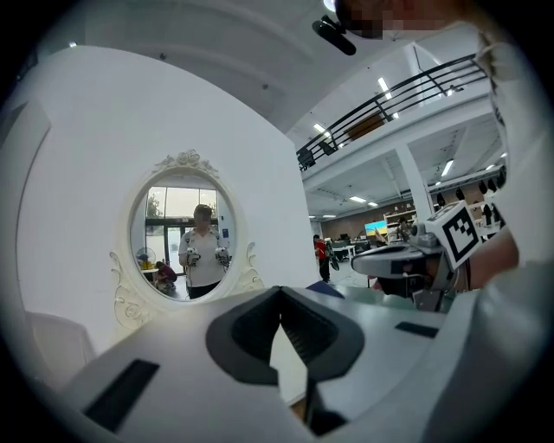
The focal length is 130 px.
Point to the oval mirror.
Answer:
[183, 232]

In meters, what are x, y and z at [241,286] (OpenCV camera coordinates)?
(-0.164, 0.293, 0.538)

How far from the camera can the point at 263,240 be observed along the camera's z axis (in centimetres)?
67.3

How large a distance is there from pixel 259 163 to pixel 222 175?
0.883 ft

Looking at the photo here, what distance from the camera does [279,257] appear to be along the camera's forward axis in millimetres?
714

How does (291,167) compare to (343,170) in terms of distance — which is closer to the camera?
(291,167)

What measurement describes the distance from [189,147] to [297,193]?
28.68 inches

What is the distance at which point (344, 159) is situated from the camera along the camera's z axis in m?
2.24

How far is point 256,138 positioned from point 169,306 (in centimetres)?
102.5

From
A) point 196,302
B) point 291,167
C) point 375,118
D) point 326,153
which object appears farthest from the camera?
point 326,153

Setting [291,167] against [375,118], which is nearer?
[291,167]

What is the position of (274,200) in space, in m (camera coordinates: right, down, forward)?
(-0.017, -0.129, 0.780)

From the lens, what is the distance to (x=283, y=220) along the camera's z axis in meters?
0.79

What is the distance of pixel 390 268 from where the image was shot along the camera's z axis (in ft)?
0.43

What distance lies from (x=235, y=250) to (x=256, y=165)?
1.658ft

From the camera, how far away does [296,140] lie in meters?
4.30

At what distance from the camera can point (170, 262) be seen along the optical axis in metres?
0.42

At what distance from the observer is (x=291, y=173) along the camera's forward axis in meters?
0.94
